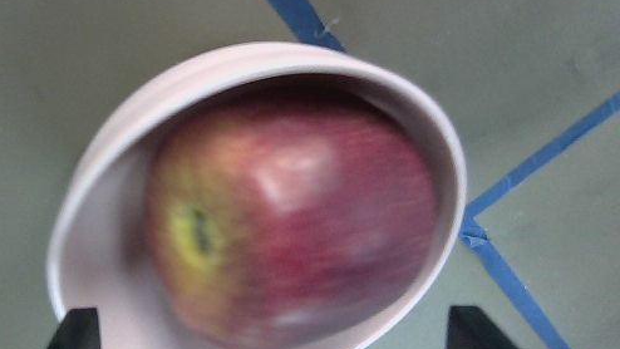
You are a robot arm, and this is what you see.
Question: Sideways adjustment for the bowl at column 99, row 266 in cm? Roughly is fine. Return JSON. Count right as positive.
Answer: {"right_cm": -6}

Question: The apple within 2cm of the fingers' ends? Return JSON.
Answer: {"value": false}

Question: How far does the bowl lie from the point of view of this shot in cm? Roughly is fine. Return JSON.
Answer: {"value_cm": 20}

